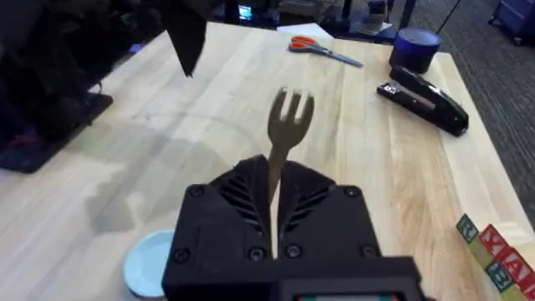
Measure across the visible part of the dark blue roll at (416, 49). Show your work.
Actual span ≈ 9.1 cm
Endpoints: (394, 43), (434, 55)
Span in the image = sqrt((434 - 394)^2 + (55 - 43)^2) = 42 px
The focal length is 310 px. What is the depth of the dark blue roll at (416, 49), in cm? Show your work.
Depth = focal length * actual span / span in the image = 310 * 9.1 / 42 = 67.2 cm
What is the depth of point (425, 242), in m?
0.39
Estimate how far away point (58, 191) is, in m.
0.42
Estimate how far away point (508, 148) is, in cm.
193.9
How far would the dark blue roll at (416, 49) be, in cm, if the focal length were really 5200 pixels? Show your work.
Depth = focal length * actual span / span in the image = 5200 * 9.1 / 42 = 1126.7 cm
